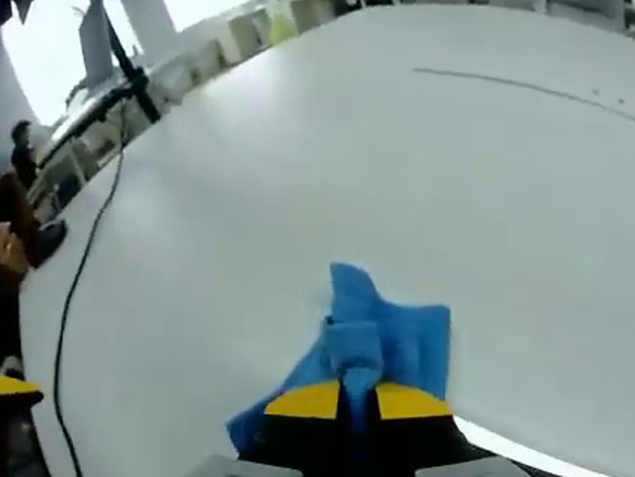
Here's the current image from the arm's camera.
Hey, which is nearer the camera, the spot at pixel (277, 15) or the spot at pixel (196, 50)? -> spot at pixel (277, 15)
What depth does the camera see the spot at pixel (183, 20) at? Answer in millimeters. Digits only. -> 3479
What's the depth of the spot at pixel (230, 350) in this frame? Answer in millimeters. Digits only. -> 166
Which is farther from the spot the photo was taken from, the spot at pixel (374, 41) or the spot at pixel (505, 455)? -> spot at pixel (374, 41)
Report the depth value at the spot at pixel (287, 201). Answer in millimeters. Digits only. -> 238
Any idea how far the spot at pixel (230, 350) is from the spot at pixel (183, 20)? Answer in millimeters. Digits only. -> 5038
